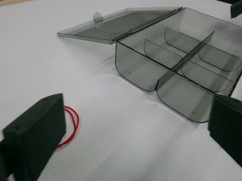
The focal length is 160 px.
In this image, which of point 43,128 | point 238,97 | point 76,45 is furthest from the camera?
point 76,45

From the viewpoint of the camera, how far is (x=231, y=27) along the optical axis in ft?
0.822

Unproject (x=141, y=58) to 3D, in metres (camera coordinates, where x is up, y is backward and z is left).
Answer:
(0.033, -0.168, -0.021)

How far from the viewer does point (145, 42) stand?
9.16 inches

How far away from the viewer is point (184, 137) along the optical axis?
158mm

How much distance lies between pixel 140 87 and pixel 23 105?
127mm

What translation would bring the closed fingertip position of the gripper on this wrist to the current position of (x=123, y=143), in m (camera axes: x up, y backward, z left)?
(-0.040, -0.035, 0.008)

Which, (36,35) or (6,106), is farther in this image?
(36,35)

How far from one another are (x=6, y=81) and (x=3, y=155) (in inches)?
6.38

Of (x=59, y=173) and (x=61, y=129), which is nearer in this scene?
(x=61, y=129)

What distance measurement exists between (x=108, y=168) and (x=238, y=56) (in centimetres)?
27.2

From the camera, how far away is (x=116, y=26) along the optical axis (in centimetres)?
30.0

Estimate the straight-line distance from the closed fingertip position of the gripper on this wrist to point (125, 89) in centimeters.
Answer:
8.2

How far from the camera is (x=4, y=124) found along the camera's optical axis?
149 mm

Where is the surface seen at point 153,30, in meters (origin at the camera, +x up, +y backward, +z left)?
(0.086, -0.234, -0.047)

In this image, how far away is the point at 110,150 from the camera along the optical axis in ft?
0.468

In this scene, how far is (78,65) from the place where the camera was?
21.6 centimetres

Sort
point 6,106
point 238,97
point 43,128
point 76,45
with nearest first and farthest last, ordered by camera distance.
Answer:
point 43,128
point 6,106
point 238,97
point 76,45

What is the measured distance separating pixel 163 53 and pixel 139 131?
0.471ft

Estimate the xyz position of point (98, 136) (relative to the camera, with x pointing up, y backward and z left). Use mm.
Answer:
(-43, -151, 20)

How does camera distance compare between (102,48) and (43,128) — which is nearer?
(43,128)

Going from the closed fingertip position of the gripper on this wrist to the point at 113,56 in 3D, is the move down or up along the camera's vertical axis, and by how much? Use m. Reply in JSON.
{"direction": "up", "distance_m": 0.058}

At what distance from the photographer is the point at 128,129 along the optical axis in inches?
6.25

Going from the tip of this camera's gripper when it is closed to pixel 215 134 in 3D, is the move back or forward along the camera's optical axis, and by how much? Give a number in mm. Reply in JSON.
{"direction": "back", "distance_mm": 30}

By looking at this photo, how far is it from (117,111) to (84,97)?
0.131 feet

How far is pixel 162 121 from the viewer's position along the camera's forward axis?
168 millimetres

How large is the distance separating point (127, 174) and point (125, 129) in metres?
0.041
